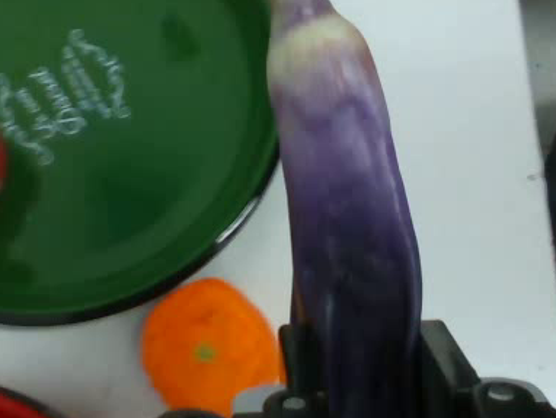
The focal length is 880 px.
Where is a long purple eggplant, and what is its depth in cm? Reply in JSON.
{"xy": [355, 248], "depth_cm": 18.6}
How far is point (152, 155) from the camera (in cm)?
42.3
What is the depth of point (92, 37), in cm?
43.9
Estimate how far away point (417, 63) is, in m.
0.433
